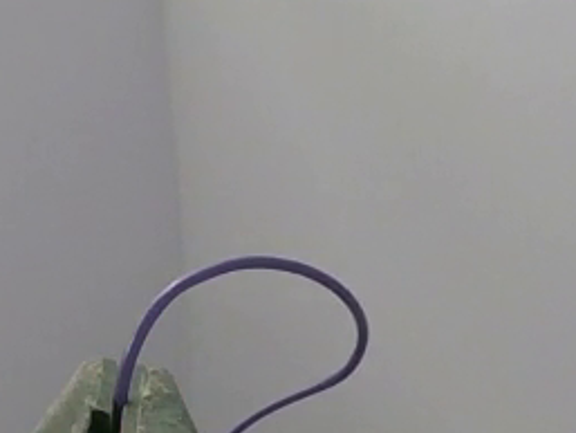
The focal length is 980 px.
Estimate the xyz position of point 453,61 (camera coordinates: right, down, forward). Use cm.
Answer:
(10.0, -9.5, 62.4)

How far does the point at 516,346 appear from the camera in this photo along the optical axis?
24.62 inches

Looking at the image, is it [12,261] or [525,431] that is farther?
[12,261]

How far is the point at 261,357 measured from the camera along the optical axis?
0.808 metres

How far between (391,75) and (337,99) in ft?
0.173

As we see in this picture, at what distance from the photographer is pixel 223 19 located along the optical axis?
0.773 metres

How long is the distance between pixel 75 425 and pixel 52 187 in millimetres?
678

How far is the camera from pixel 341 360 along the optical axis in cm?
74.1

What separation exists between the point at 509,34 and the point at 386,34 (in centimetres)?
9.3

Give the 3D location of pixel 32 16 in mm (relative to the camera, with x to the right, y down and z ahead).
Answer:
(-197, -153, 737)

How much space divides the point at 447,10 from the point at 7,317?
402 millimetres

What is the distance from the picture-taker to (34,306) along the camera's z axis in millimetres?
768

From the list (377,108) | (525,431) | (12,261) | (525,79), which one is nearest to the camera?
(525,79)

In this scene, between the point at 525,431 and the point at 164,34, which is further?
the point at 164,34

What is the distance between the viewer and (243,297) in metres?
0.810

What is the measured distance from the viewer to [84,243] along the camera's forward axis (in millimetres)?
795

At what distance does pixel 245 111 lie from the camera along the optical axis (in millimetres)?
771

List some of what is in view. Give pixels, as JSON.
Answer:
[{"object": "thin purple cable", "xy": [256, 263]}]
